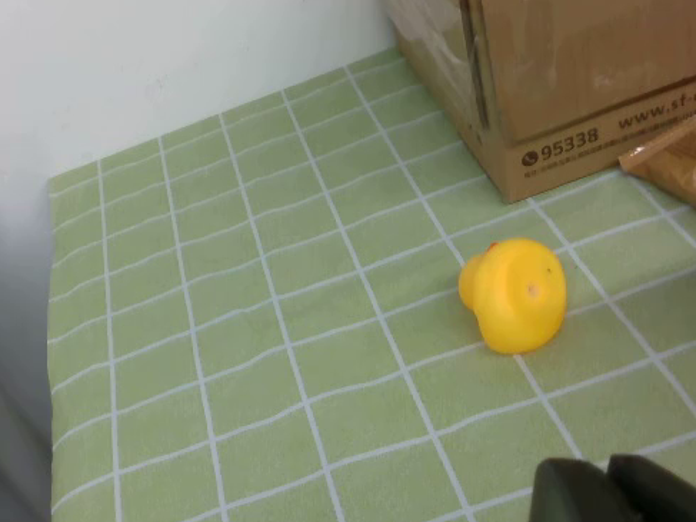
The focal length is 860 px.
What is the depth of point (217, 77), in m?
0.59
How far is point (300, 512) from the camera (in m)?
0.35
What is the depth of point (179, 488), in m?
0.38
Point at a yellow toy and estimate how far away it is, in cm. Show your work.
Location: (515, 296)
Edges: (490, 244), (545, 344)
Size in pixels = sqrt((545 - 490)^2 + (344 - 244)^2) = 114 px
Physical size: about 5.0 cm
Depth = focal length * physical size / size in pixels = 860 * 5.0 / 114 = 37.7 cm
